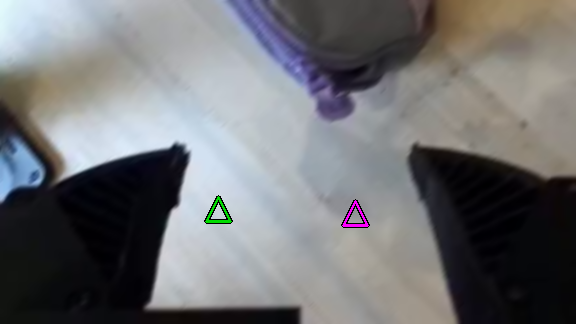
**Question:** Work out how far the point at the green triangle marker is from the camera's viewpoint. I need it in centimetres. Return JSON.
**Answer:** {"result_cm": 36.2}

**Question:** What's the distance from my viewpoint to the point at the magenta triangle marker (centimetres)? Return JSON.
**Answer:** {"result_cm": 31.5}

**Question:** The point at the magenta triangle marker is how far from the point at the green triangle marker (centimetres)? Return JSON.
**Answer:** {"result_cm": 10.4}

